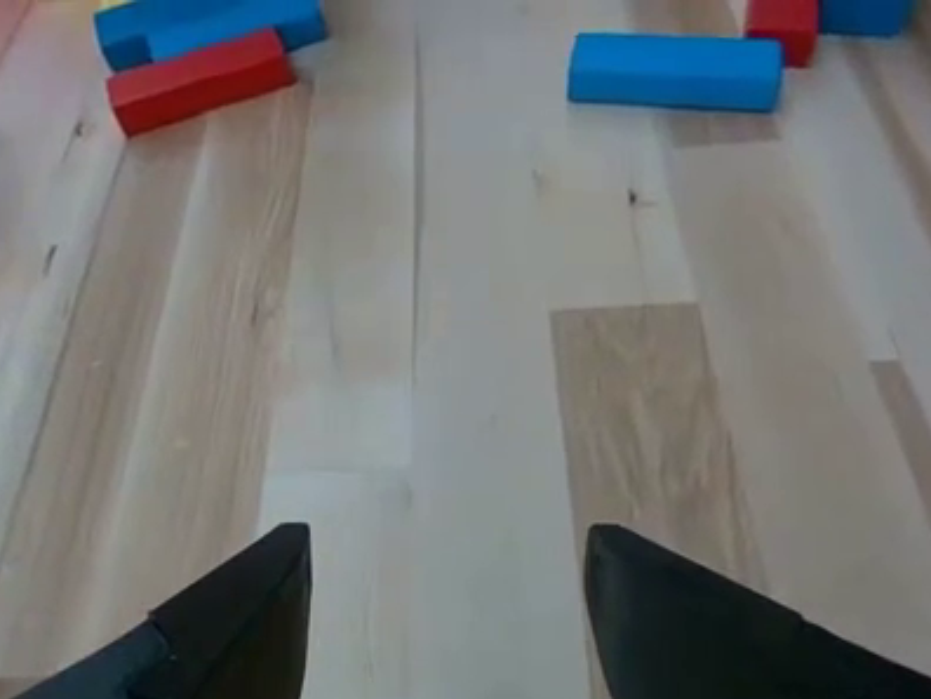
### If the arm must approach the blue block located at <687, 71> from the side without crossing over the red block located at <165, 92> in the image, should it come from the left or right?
right

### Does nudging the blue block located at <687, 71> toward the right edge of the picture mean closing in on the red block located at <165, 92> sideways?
no

